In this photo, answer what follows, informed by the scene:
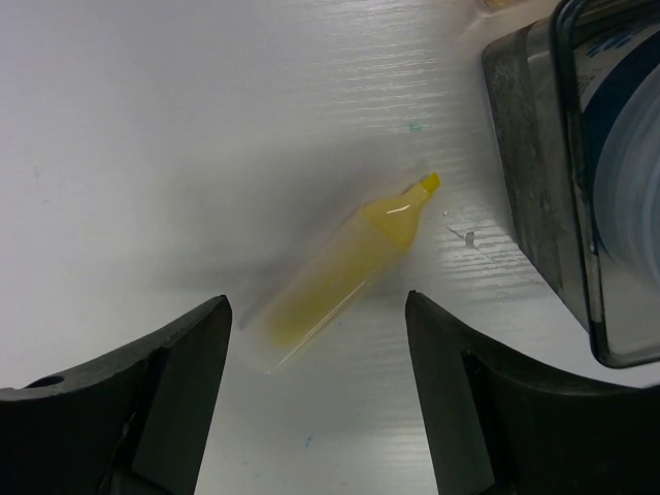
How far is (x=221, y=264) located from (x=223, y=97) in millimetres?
63

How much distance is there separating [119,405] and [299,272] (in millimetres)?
94

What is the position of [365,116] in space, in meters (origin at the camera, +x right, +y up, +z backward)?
(0.011, 0.046, -0.138)

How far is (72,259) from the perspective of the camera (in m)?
0.168

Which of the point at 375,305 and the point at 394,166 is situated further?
the point at 375,305

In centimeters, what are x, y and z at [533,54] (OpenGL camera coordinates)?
(4.3, 4.2, -8.5)

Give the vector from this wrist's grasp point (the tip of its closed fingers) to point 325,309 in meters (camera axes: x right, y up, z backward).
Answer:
(0.003, -0.005, -0.015)

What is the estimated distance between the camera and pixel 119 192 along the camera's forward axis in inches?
6.12

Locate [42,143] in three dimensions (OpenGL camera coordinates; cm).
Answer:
(-10.8, 4.0, -15.1)

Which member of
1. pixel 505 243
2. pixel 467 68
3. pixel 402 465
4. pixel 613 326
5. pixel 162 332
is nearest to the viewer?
pixel 613 326

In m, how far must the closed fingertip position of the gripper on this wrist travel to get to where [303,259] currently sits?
0.019

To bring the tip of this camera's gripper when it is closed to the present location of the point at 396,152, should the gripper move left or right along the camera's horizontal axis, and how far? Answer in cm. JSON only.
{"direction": "right", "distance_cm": 2.8}

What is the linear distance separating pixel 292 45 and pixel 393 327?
11.1 centimetres

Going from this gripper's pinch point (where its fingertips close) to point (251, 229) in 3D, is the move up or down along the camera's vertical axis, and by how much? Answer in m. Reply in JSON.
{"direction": "up", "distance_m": 0.027}

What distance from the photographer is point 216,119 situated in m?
0.143

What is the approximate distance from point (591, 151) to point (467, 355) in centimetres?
4.8

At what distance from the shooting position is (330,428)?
191mm

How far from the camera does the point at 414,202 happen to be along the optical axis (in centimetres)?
14.3

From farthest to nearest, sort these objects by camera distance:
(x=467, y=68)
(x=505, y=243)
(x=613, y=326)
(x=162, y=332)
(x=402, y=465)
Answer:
(x=402, y=465), (x=505, y=243), (x=467, y=68), (x=162, y=332), (x=613, y=326)

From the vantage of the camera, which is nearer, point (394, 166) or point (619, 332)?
point (619, 332)

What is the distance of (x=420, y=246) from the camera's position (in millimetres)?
154

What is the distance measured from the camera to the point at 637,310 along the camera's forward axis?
3.28 inches

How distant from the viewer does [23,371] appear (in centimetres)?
19.3

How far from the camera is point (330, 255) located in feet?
0.502

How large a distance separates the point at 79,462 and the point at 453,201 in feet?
0.421
